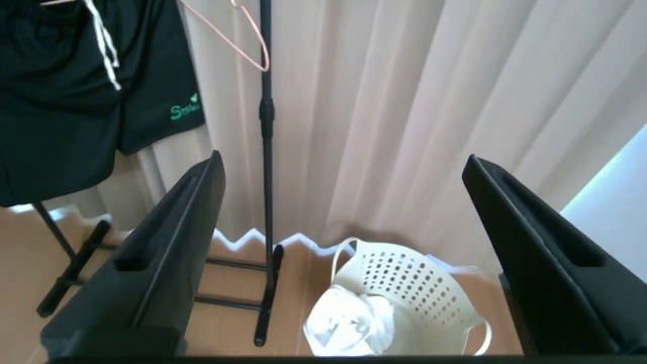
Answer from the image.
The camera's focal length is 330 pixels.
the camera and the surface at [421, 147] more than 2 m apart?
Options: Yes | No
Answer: No
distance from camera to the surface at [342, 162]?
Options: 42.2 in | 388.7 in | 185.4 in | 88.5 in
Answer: 42.2 in
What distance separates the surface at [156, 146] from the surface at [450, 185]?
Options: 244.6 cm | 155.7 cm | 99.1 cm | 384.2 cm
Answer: 99.1 cm
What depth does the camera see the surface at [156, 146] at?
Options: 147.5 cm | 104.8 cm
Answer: 104.8 cm
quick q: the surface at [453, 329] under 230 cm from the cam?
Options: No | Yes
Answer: Yes
